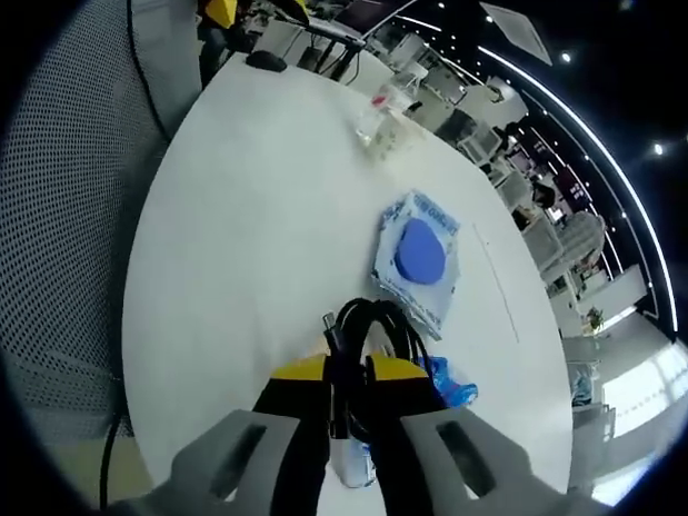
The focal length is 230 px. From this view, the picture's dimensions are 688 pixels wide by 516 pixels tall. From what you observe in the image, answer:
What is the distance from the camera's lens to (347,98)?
488 millimetres

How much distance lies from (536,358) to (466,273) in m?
0.340

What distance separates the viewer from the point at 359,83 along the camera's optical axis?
5.474 ft

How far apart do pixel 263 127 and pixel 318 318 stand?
0.256 m

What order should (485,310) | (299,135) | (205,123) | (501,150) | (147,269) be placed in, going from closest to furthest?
(147,269) < (205,123) < (299,135) < (485,310) < (501,150)

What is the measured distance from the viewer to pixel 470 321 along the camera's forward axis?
29.7 centimetres

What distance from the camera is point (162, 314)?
121 millimetres

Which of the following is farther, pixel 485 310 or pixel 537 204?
pixel 537 204

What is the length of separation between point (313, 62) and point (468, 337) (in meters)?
1.913

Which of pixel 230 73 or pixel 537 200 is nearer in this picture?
pixel 230 73

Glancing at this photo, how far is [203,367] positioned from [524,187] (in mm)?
2786

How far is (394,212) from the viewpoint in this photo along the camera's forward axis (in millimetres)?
300

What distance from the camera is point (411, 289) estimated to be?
0.809ft

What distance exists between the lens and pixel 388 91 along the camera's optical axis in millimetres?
320

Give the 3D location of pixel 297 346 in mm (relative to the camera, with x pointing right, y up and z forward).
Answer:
(-35, -66, 164)

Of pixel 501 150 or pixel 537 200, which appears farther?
pixel 501 150

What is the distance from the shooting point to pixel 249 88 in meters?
0.306

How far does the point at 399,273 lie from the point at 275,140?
0.225 metres

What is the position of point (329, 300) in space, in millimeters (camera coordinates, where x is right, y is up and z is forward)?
(-12, -36, 198)

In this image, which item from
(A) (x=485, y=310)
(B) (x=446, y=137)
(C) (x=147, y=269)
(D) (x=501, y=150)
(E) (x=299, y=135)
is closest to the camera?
(C) (x=147, y=269)

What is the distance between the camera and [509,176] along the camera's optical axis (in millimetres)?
2137

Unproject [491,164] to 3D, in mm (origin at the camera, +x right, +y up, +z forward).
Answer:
(1904, 1215, 2425)

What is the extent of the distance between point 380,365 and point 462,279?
0.298 meters
